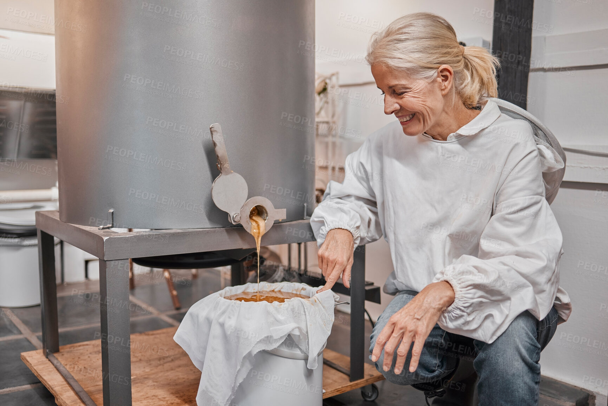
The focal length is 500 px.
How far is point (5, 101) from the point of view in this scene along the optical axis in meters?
3.33

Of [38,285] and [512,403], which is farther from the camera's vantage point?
[38,285]

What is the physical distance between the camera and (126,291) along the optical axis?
1.30m

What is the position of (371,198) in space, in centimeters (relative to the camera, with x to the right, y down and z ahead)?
(22, -2, 162)

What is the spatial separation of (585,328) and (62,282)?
10.5 feet

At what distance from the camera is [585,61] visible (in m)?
1.75

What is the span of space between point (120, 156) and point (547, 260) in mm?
1126

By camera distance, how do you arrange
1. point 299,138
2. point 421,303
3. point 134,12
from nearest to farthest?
point 421,303 < point 134,12 < point 299,138

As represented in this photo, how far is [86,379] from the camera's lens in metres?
1.70

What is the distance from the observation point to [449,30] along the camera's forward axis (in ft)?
4.48

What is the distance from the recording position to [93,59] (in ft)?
4.59

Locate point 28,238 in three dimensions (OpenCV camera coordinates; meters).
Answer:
(-1.62, 0.21, 2.96)

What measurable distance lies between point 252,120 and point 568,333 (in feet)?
4.64

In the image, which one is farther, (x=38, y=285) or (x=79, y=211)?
(x=38, y=285)

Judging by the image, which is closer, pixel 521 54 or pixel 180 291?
pixel 521 54

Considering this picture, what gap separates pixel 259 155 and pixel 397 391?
3.52 ft

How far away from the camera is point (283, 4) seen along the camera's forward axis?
153 centimetres

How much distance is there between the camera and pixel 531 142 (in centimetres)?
132

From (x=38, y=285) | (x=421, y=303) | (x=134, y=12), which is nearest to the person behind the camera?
(x=421, y=303)

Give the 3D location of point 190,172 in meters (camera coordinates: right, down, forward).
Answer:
(-0.32, -0.08, 1.41)

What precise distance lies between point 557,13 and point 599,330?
1159 mm

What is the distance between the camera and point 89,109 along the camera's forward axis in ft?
4.66

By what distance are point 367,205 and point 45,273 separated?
1.22 m
